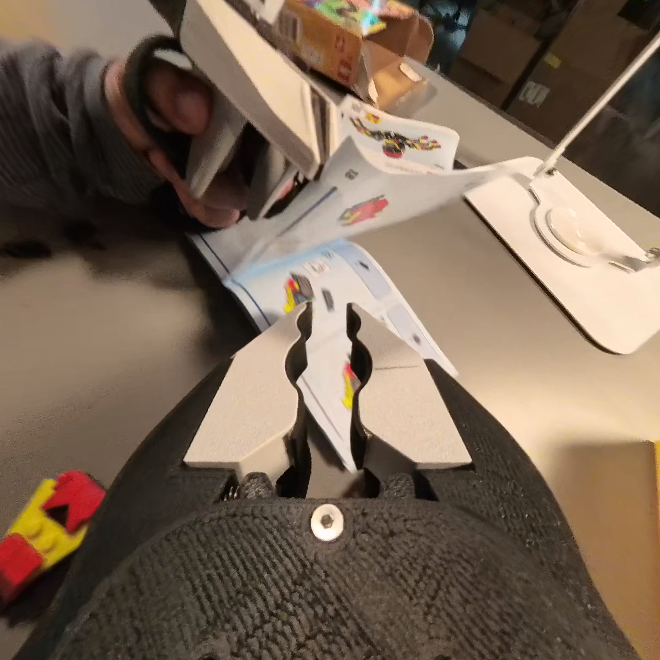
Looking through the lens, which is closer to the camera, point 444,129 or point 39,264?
point 39,264

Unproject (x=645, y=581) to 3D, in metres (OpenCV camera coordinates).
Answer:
(0.182, 0.145, 0.160)

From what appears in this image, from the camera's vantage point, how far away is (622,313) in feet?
0.825

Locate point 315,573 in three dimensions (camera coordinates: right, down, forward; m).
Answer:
(-0.002, 0.039, 0.044)

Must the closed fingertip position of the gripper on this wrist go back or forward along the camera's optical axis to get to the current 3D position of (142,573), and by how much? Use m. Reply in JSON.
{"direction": "back", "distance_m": 0.109}

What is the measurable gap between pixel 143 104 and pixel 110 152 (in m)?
0.063

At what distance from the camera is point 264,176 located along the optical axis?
124 millimetres

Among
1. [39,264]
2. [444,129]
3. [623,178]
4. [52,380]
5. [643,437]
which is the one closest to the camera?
[52,380]

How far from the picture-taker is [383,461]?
69mm

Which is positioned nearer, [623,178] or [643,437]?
[643,437]

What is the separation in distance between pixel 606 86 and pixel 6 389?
285.7 centimetres

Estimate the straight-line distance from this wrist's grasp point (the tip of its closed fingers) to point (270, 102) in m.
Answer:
0.094

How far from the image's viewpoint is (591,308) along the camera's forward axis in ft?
0.808

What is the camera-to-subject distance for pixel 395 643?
3.8 cm

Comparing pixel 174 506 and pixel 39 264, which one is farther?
pixel 39 264

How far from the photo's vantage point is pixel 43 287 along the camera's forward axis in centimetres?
16.2

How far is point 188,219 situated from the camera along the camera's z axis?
7.65 inches

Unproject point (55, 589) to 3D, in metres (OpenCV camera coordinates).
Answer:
(-0.112, 0.106, 0.113)

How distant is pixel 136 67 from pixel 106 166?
0.081 metres

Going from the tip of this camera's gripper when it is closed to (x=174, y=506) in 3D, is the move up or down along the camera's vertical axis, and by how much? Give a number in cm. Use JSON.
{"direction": "down", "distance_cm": 4.9}

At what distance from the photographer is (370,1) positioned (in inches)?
12.52

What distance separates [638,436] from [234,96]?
31.6 centimetres

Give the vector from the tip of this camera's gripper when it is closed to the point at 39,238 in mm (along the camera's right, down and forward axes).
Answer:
(-183, -44, 21)

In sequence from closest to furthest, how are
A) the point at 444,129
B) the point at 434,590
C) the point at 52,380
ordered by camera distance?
the point at 434,590, the point at 52,380, the point at 444,129

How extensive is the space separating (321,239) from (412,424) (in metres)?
0.106

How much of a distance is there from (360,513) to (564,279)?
304 mm

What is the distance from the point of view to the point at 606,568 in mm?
159
